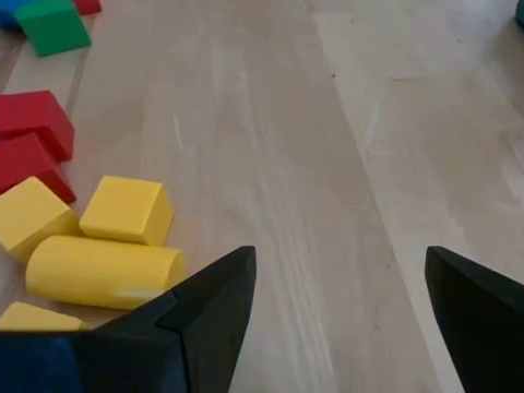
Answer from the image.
[request] What's the distance between the gripper's fingertips and the yellow cylinder near 104,271?
A: 11.1 cm
B: 20.8 cm
[reply] A
